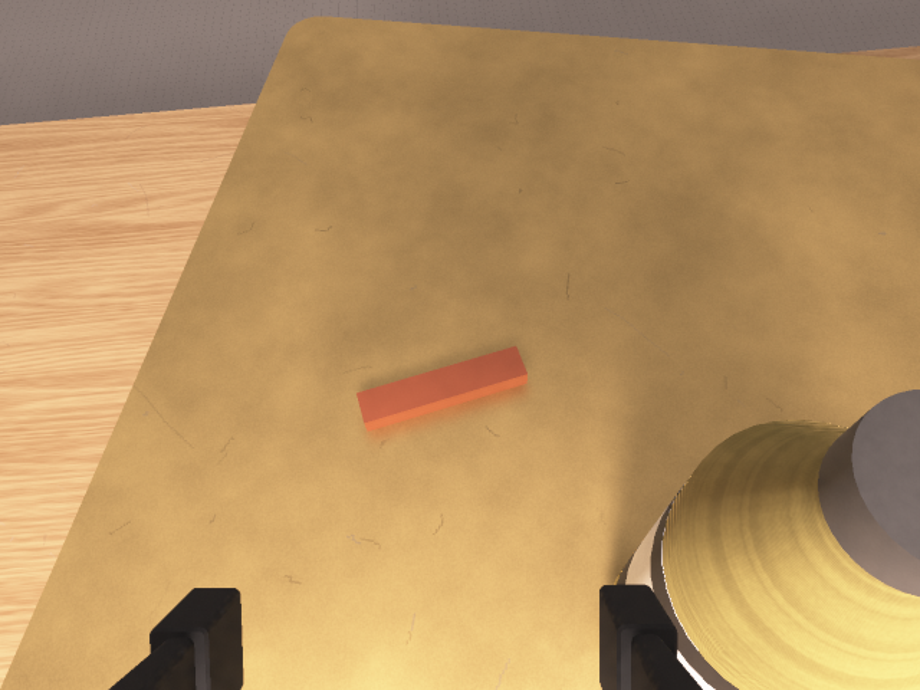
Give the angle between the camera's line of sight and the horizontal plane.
60 deg
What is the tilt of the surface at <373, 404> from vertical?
90 deg
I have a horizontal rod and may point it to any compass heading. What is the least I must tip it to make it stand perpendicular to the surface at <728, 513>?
29 deg
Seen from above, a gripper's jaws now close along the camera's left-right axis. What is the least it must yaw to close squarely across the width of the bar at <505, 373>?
77 deg
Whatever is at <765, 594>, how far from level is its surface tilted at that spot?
61 deg
